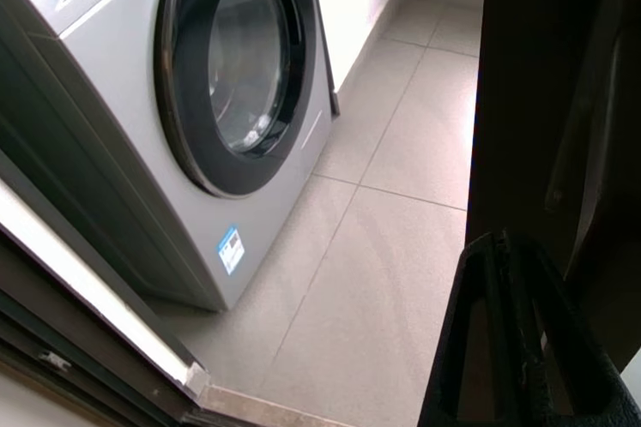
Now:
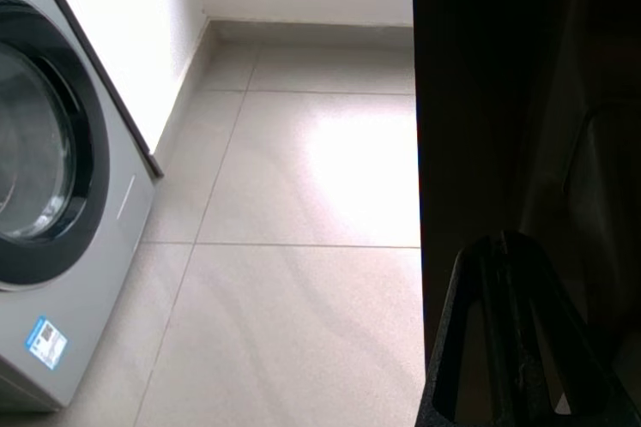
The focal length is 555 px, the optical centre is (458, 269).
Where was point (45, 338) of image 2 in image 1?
[231, 245]
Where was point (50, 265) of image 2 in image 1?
[248, 180]
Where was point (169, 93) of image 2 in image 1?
[360, 37]
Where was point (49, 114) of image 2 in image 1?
[275, 40]
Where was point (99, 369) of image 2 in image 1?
[259, 283]
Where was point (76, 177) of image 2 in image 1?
[284, 102]
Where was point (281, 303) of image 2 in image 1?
[432, 259]
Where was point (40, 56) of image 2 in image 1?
out of view
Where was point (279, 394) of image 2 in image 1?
[417, 345]
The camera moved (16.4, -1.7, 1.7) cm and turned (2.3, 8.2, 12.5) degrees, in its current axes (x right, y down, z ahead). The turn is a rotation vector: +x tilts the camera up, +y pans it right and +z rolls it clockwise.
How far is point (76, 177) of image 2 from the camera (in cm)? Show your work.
Same point in image 1: (284, 102)
Lens distortion: small
Without the rotation = (284, 102) rotated by (-2.3, -8.2, -12.5) degrees = (163, 169)
Disparity in x = 163 - 76 = 87 px
Pixels from centre = 163 - 458 = -295 px
Depth = (focal length × move right - pixels from centre × move ahead) / disparity = (555 × 16.4 - (-295) × 1.7) / 87 = (9102 - (-501.5)) / 87 = 9603.5 / 87 = 110.4 cm
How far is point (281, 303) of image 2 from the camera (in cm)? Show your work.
Same point in image 1: (432, 259)
Lens distortion: small
Without the rotation = (432, 259) rotated by (-2.3, -8.2, -12.5) degrees = (353, 296)
Disparity in x = 353 - 281 = 72 px
Pixels from centre = 353 - 458 = -105 px
Depth = (focal length × move right - pixels from centre × move ahead) / disparity = (555 × 16.4 - (-105) × 1.7) / 72 = (9102 - (-178.5)) / 72 = 9280.5 / 72 = 128.9 cm
